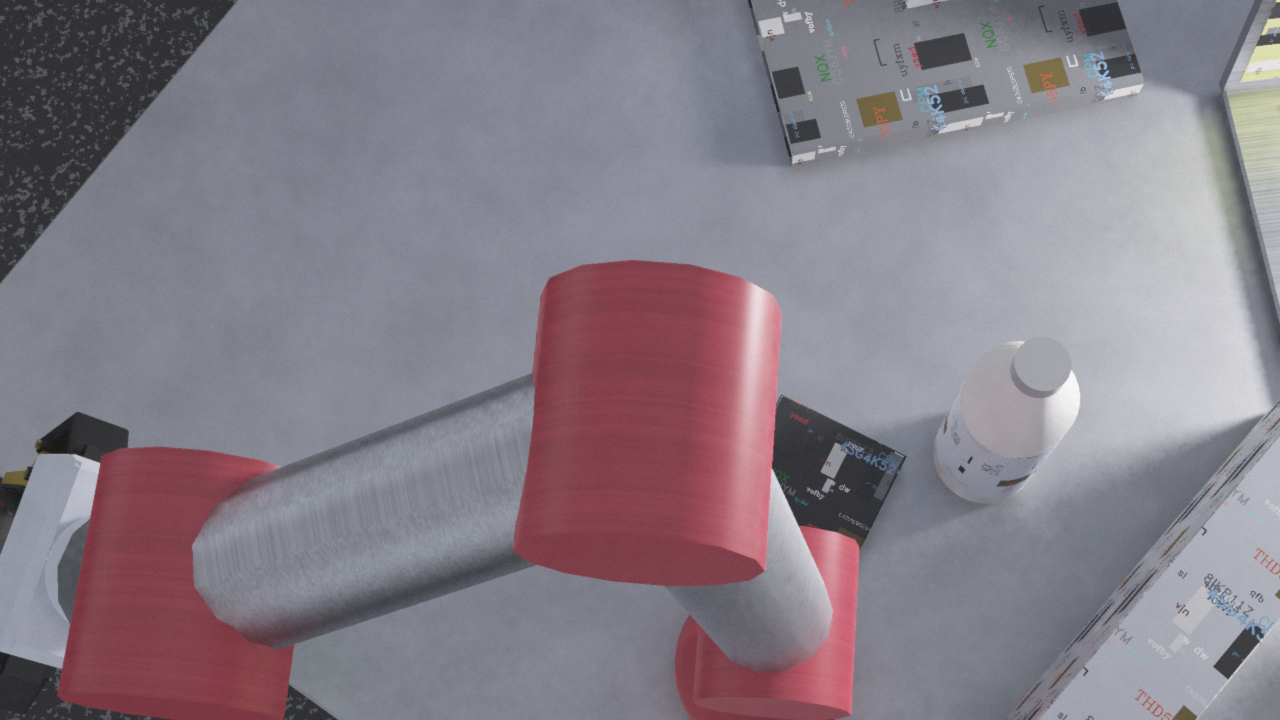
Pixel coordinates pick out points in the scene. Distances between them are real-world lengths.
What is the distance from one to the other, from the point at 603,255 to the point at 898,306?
0.636ft

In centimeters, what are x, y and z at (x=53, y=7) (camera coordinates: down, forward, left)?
(-39.2, 194.8, 65.2)

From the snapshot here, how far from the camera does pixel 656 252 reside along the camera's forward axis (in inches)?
44.99

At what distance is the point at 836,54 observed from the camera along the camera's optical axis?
1162 mm

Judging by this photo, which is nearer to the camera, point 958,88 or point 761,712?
point 761,712

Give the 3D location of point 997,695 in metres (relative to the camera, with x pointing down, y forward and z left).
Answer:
(0.201, 1.051, -0.214)

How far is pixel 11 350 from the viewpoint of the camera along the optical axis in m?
1.130

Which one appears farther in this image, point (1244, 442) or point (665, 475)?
point (1244, 442)

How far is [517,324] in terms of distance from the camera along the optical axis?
3.704 feet

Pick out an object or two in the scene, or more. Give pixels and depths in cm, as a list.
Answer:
- box (830, 471): 106.7 cm

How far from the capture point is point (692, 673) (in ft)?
3.358

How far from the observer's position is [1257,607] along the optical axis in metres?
0.873

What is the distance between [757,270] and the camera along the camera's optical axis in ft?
3.732

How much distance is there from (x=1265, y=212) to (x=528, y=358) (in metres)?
0.484

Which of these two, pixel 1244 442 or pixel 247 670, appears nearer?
pixel 247 670

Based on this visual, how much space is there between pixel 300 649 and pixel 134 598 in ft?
1.578

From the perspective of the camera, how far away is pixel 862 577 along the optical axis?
1.074 meters

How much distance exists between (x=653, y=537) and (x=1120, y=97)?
0.757 m
